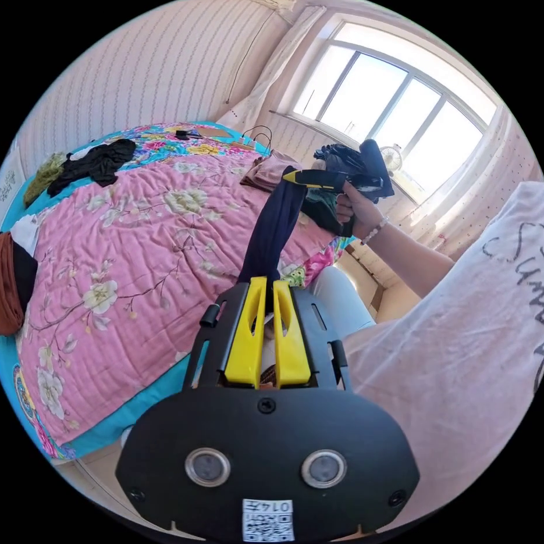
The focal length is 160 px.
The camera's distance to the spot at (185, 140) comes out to 846 millimetres.
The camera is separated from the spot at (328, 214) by 654 millimetres.
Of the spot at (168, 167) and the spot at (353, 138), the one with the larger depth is the spot at (353, 138).
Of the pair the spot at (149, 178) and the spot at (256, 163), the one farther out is the spot at (256, 163).
